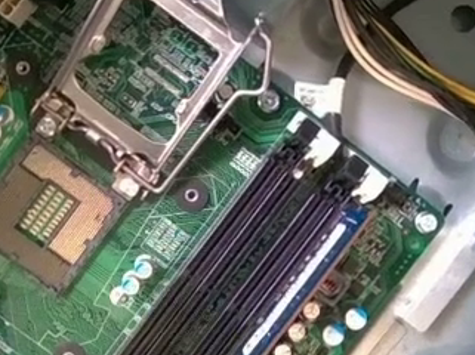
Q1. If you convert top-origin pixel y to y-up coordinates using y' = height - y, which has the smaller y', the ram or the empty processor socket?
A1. the ram

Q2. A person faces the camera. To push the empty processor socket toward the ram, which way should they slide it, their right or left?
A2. left

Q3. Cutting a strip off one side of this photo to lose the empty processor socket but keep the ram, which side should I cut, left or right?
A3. left

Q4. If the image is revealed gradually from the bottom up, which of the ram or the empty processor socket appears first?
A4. the ram

